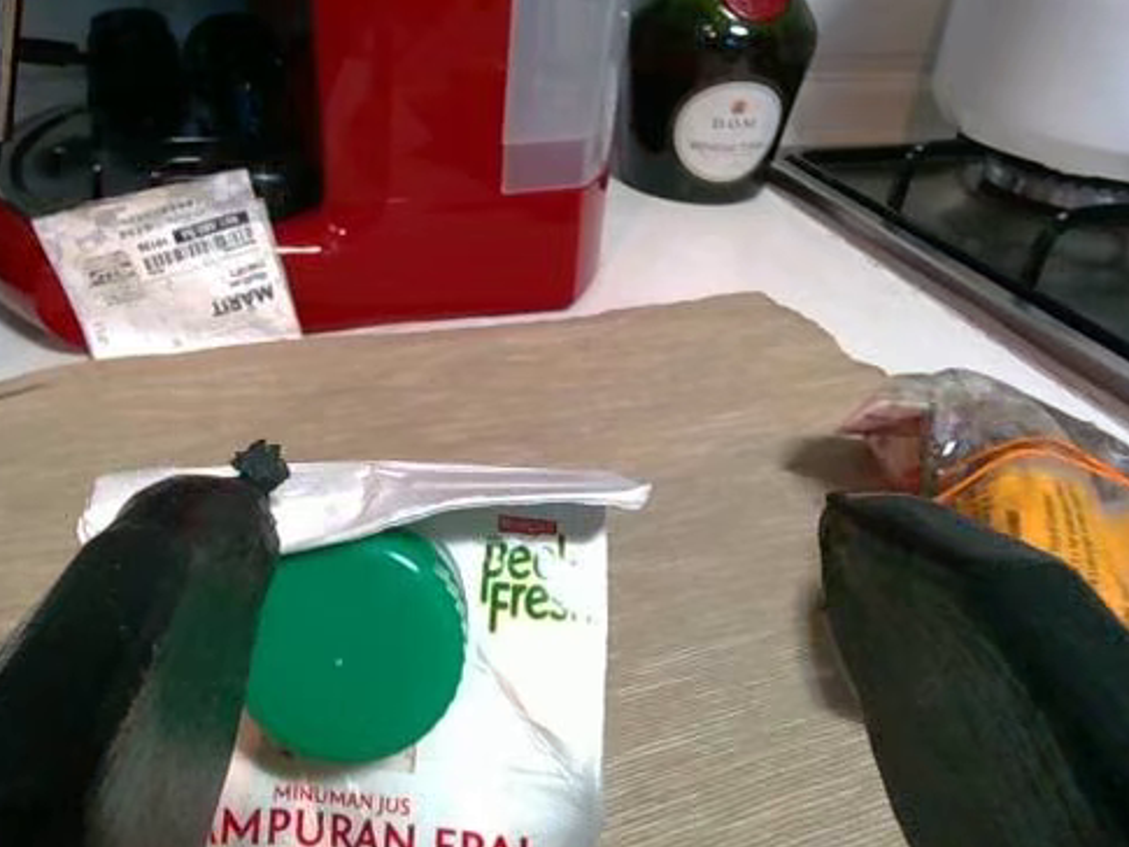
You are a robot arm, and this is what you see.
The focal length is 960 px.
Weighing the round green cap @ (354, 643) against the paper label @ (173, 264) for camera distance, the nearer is the round green cap.
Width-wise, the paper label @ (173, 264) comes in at seventy-five millimetres.
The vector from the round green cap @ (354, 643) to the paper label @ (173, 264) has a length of two hundred fifty-one millimetres.
